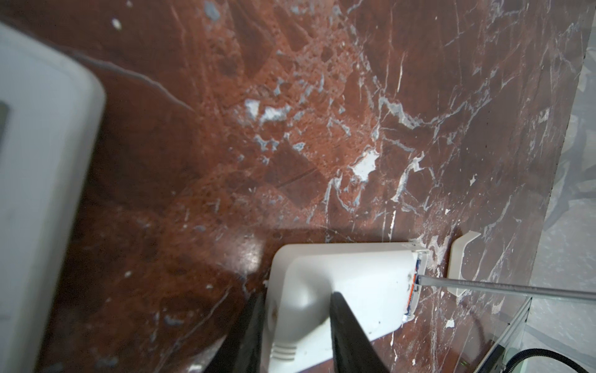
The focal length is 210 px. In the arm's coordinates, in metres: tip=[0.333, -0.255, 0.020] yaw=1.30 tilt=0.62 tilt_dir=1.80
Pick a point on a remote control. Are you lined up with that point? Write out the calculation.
Remote control: at (348, 277)
Where the gripper would land if it went straight down: (295, 306)
Gap right in the image ≈ 0.027 m
Gap up in the image ≈ 0.007 m
Image right, in the arm's axes = (cos(yaw), sin(yaw)) = (cos(1.30), sin(1.30)) = (0.267, 0.964)
Image up, in the arm's axes = (-sin(yaw), cos(yaw)) = (-0.964, 0.267)
Move = gap right × image right + gap up × image up = 0.027 × (0.267, 0.964) + 0.007 × (-0.964, 0.267) = (0.000, 0.028) m
New position = tip + move = (0.333, -0.255) + (0.000, 0.028) = (0.333, -0.227) m
Length of the move = √(0.000² + 0.028²) = 0.028 m
Lined up (within 0.02 m)? 0.028 ≥ 0.02, so no
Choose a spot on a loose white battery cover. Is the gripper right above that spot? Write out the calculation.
Loose white battery cover: at (456, 260)
Where the gripper would land if it went straight down: (295, 306)
Gap right in the image ≈ 0.180 m
Gap up in the image ≈ -0.033 m, ignoring height (the point only appears above the landing spot because of the viewpoint)
Image right, in the arm's axes = (cos(yaw), sin(yaw)) = (cos(1.30), sin(1.30)) = (0.267, 0.964)
Image up, in the arm's axes = (-sin(yaw), cos(yaw)) = (-0.964, 0.267)
Move = gap right × image right + gap up × image up = 0.180 × (0.267, 0.964) + (-0.033) × (-0.964, 0.267) = (0.080, 0.165) m
New position = tip + move = (0.333, -0.255) + (0.080, 0.165) = (0.413, -0.090) m
Length of the move = √(0.080² + 0.165²) = 0.183 m
Lined up (within 0.02 m)? 0.183 ≥ 0.02, so no
